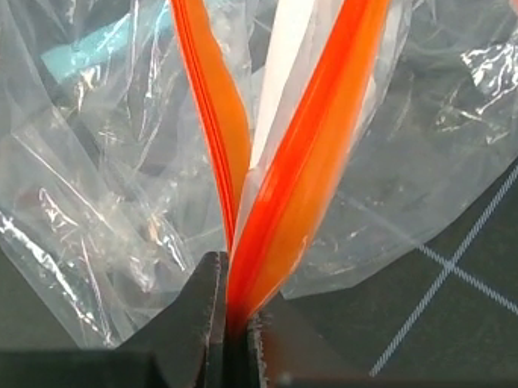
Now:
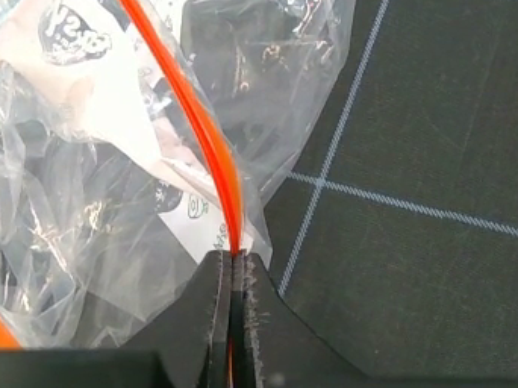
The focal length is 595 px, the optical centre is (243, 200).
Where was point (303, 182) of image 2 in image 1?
[433, 259]
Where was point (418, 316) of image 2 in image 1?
out of view
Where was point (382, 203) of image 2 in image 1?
[503, 307]
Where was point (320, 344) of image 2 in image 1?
on the gripper
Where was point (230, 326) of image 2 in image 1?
on the gripper
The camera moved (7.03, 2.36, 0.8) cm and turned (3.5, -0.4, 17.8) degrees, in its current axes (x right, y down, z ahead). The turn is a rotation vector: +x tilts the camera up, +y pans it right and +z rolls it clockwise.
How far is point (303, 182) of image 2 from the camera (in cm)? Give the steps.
Same point in image 1: (433, 259)
Lens distortion: small
Without the rotation = (433, 259) rotated by (-3.5, 0.4, -17.8) degrees = (453, 233)
Shift in x = 453 - 303 = 150 px
Pixels from centre = 453 - 243 = 210 px
Depth = (focal length * move right - pixels from centre * move ahead) / shift = (595 * 7.03 - 210 * 0.8) / 150 = (4182.85 - 168) / 150 = 4014.85 / 150 = 26.8 cm
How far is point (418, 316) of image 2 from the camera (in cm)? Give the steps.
Same point in image 1: out of view, so can't triangulate
Depth by eye ≈ 23.2 cm
